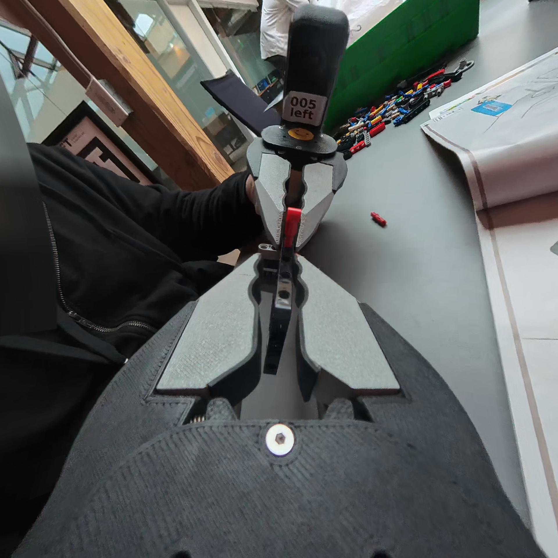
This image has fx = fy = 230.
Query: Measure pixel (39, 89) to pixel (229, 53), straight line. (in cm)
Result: approximately 303.6 centimetres
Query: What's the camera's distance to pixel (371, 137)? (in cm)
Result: approximately 36.8 centimetres
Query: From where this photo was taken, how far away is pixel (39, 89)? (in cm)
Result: approximately 303.5 centimetres
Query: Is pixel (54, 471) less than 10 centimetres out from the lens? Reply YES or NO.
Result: NO
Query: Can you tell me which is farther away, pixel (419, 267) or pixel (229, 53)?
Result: pixel (229, 53)
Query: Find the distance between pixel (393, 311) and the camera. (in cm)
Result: approximately 16.5 centimetres
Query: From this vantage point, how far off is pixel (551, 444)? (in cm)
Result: approximately 8.9 centimetres
